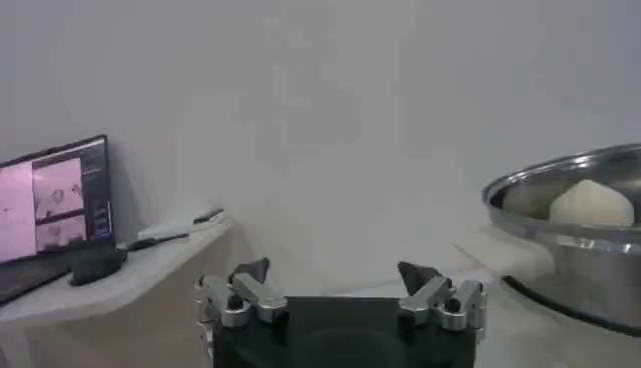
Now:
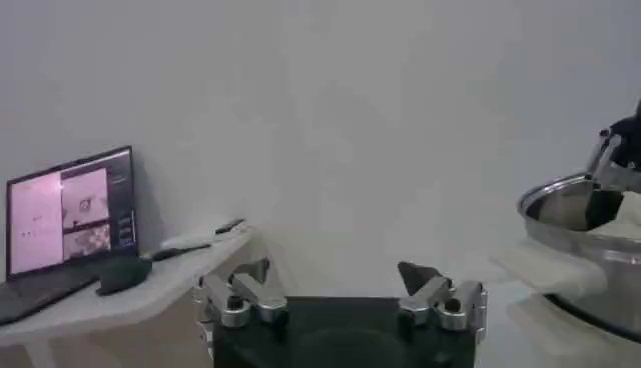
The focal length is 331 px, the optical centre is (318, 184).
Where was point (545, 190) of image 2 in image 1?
[509, 180]
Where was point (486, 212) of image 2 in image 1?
[459, 202]
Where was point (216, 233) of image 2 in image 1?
[194, 223]
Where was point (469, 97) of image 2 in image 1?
[444, 89]
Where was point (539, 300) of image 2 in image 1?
[499, 283]
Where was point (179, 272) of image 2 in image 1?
[155, 262]
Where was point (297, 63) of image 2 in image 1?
[276, 52]
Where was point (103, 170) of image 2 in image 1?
[77, 160]
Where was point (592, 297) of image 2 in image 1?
[542, 280]
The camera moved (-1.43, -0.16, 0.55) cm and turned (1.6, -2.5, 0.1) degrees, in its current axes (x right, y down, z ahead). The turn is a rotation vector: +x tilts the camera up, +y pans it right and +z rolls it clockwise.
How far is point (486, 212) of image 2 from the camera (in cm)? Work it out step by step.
Match in image 1: (459, 202)
Lens distortion: small
Without the rotation = (459, 202) rotated by (-1.6, 2.5, -0.1) degrees = (477, 211)
Disparity in x = 477 − 486 = -9 px, too small to triangulate
Depth ≈ 61.8 cm
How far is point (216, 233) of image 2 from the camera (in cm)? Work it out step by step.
Match in image 1: (194, 223)
Lens distortion: small
Without the rotation = (194, 223) rotated by (-1.6, 2.5, -0.1) degrees = (210, 232)
Disparity in x = 210 − 216 = -6 px, too small to triangulate
Depth ≈ 66.3 cm
